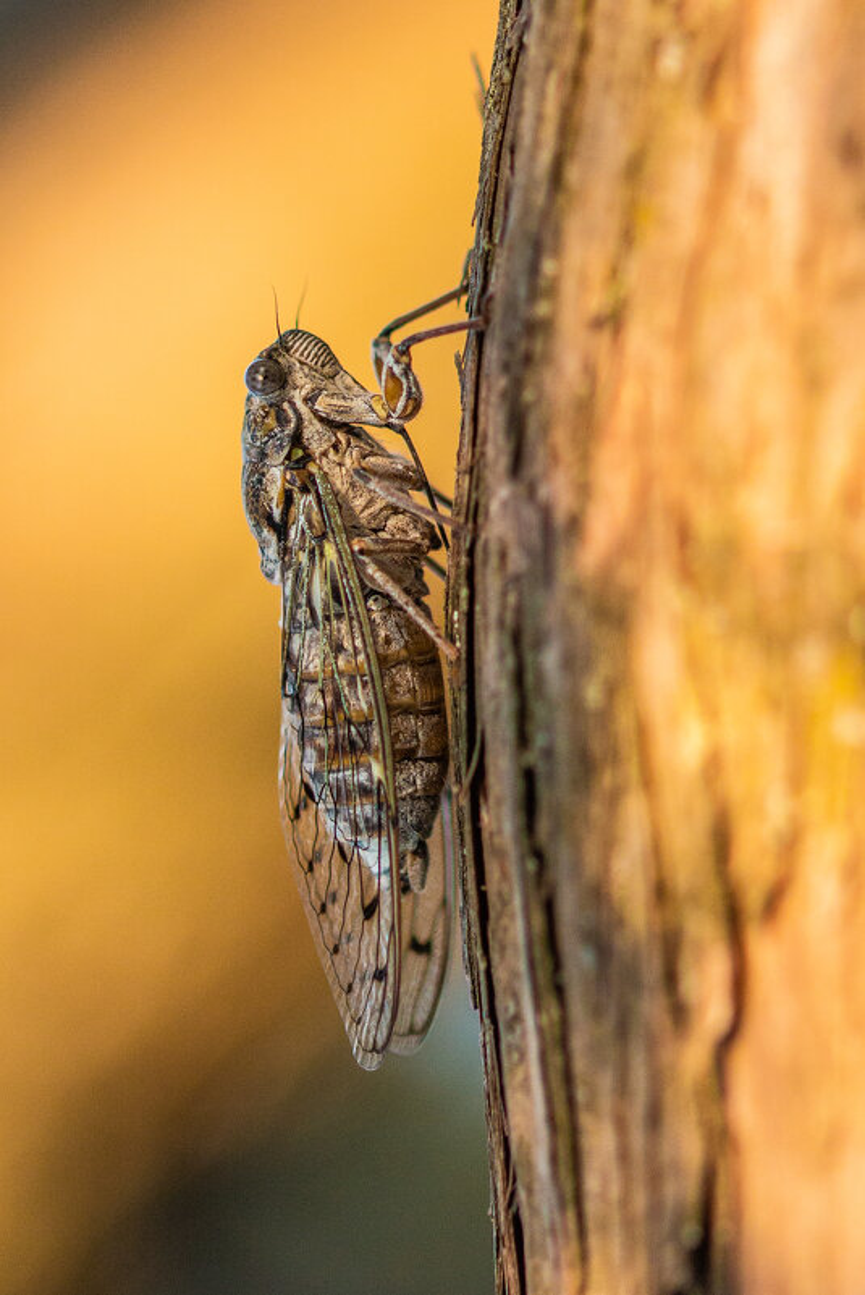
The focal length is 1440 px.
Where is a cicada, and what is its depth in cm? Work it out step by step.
Location: (353, 674)
Edge pixels: (320, 338), (379, 1062)
Apparent size = √((379 - 320)² + (1062 - 338)²) = 726 px
Real size ≈ 3.6 cm
Distance from the camera = focal length × real size / apparent size = 1440 × 3.6 / 726 = 7.1 cm
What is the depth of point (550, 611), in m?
0.05
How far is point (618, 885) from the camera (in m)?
0.04
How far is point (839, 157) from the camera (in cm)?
4.3
